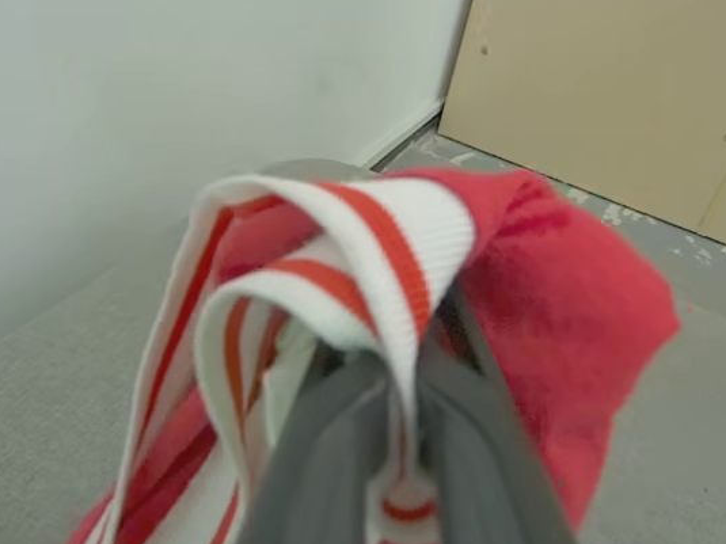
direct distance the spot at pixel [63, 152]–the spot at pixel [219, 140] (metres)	0.206
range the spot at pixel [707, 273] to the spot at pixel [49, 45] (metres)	1.129
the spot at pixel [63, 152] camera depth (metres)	0.519
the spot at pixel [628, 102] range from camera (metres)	1.140
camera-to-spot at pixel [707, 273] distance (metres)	1.191
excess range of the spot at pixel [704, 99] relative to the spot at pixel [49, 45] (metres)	0.630
